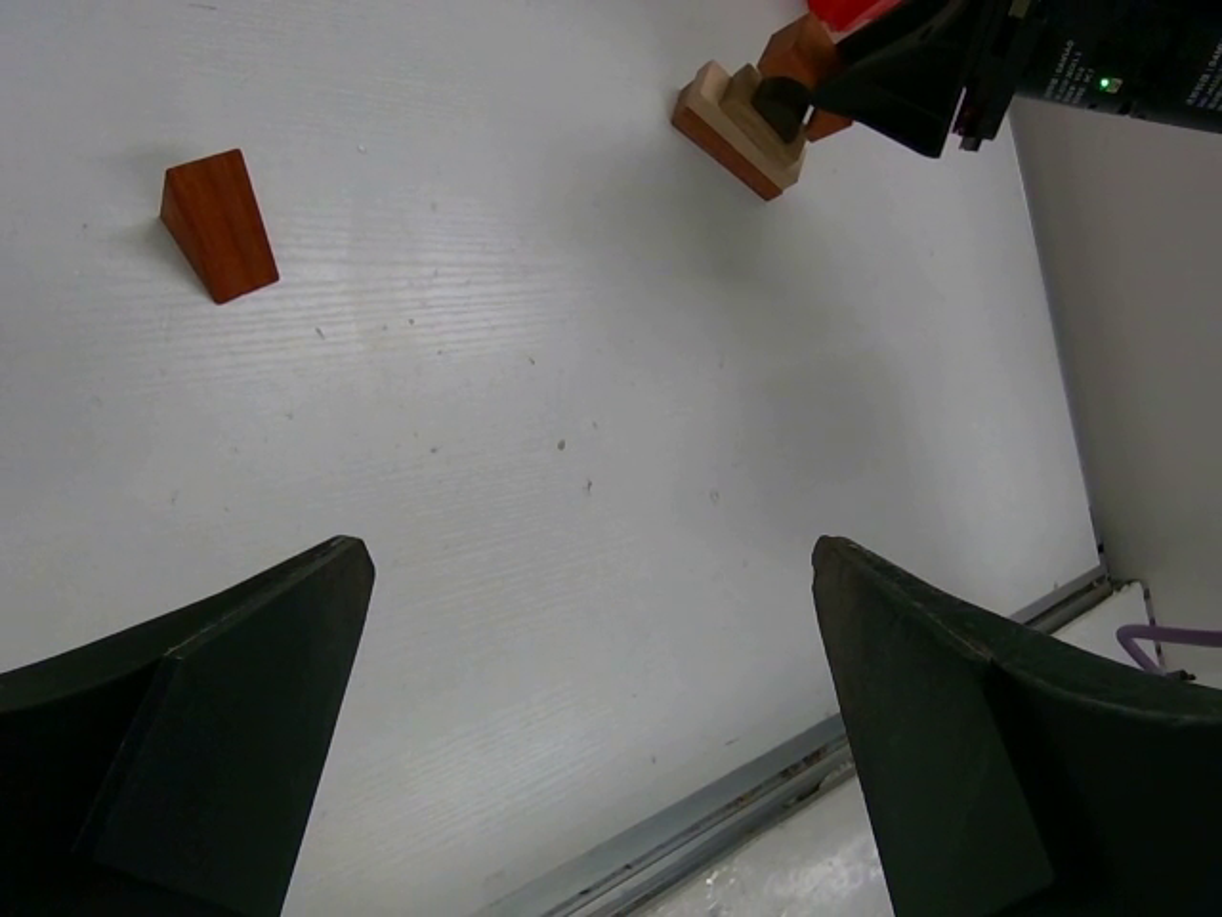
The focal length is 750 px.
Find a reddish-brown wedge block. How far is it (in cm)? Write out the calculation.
Pixel: (210, 209)
Edges: (194, 162), (235, 296)
Apparent span = √((235 − 194)² + (296 − 162)²) = 140 px
Real span ≈ 5.5 cm
Depth = focal length × real span ÷ apparent span = 750 × 5.5 ÷ 140 = 29.5 cm
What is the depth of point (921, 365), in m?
0.586
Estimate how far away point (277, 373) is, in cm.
31.8
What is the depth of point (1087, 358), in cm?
75.8
